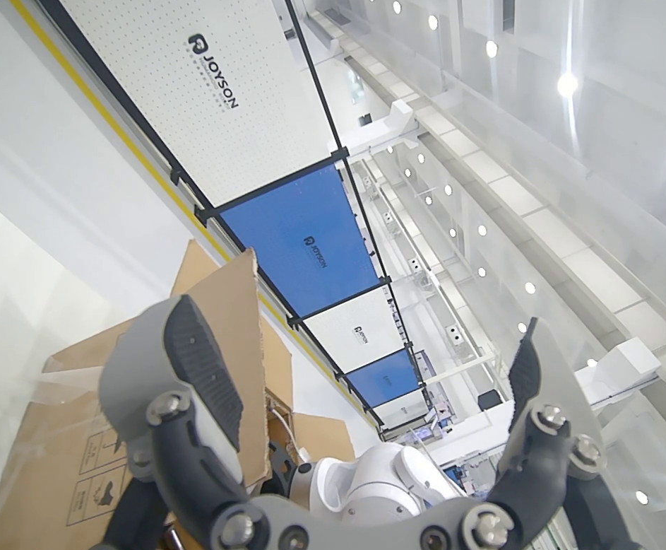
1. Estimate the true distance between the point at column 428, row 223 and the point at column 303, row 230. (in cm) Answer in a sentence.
The segment joining the point at column 428, row 223 and the point at column 303, row 230 has a length of 944.9 centimetres.
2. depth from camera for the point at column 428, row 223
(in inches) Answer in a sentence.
From where the picture was taken, the point at column 428, row 223 is about 455.9 inches away.
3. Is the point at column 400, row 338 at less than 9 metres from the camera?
yes
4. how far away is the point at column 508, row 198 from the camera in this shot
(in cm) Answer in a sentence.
Measured from the camera, the point at column 508, row 198 is 940.6 centimetres away.
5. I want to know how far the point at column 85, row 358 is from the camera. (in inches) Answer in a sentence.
Seen from the camera, the point at column 85, row 358 lies at a depth of 14.4 inches.
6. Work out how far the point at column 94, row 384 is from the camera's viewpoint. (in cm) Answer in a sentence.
The point at column 94, row 384 is at a depth of 32.0 centimetres.
